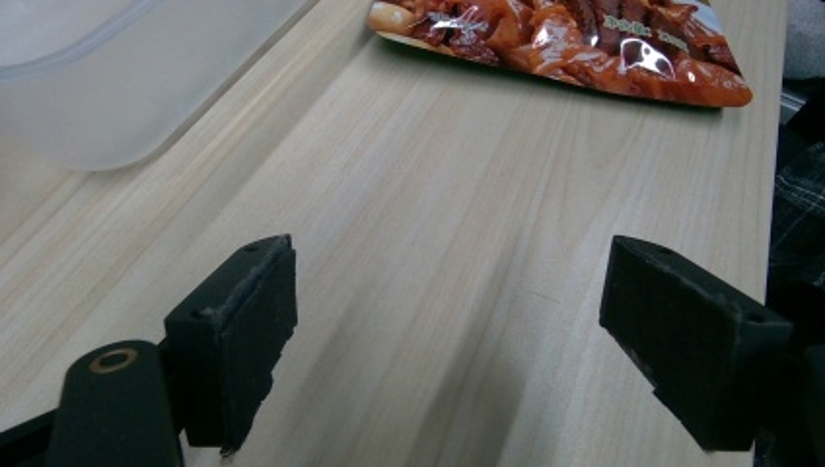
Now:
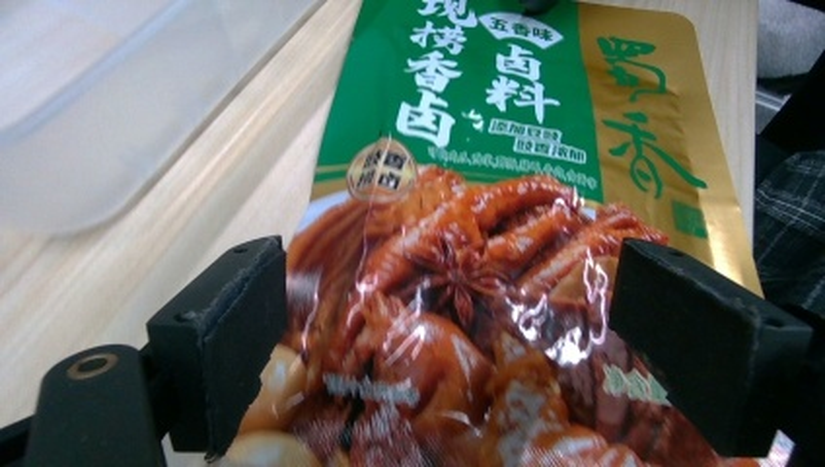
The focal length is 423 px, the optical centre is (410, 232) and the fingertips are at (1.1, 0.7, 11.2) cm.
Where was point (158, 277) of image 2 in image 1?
[187, 218]
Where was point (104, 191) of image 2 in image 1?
[138, 132]
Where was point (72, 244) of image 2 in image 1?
[108, 182]
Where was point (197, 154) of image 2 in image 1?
[226, 106]
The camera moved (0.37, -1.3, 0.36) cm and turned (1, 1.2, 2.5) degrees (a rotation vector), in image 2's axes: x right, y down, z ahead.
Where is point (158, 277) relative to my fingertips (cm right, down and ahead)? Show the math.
Same point in image 1: (187, 218)
Lens distortion: small
Corrected for the turn = (187, 218) rotated by (-1, -1.2, -2.5) degrees = (175, 235)
Parallax in y = 235 - 277 = -42 px
Pixels from centre = 235 - 232 = 3 px
Depth = (focal length × move down - pixels from centre × move ahead) / parallax = (423 × (-1.3) - 3 × 0.36) / (-42) = (-549.9 - 1.08) / (-42) = -550.98 / (-42) = 13.1 cm
Right of the camera = (x - centre x) × depth / focal length = (158 - 410) × 13.1 / 423 = -7.8 cm
Down from the camera = (y - centre y) × depth / focal length = (277 - 232) × 13.1 / 423 = 1.4 cm
From the fingertips = (right, down, depth) - fingertips = (-7.8, 1.4, 13.1) - (1.1, 0.7, 11.2) = (-8.9, 0.7, 1.9) cm
Would the fingertips close on that exact spot? no
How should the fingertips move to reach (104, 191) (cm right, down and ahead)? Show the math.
Same point in image 1: (138, 132)
Lens distortion: small
Corrected for the turn = (138, 132) rotated by (-1, -1.2, -2.5) degrees = (122, 151)
Parallax in y = 151 - 191 = -40 px
Pixels from centre = 151 - 232 = -81 px
Depth = (focal length × move down - pixels from centre × move ahead) / parallax = (423 × (-1.3) - (-81) × 0.36) / (-40) = (-549.9 - (-29.16)) / (-40) = -520.74 / (-40) = 13.0 cm
Right of the camera = (x - centre x) × depth / focal length = (104 - 410) × 13.0 / 423 = -9.4 cm
Down from the camera = (y - centre y) × depth / focal length = (191 - 232) × 13.0 / 423 = -1.3 cm
From the fingertips = (right, down, depth) - fingertips = (-9.4, -1.3, 13.0) - (1.1, 0.7, 11.2) = (-10.5, -2.0, 1.8) cm
Would the fingertips close on that exact spot? no
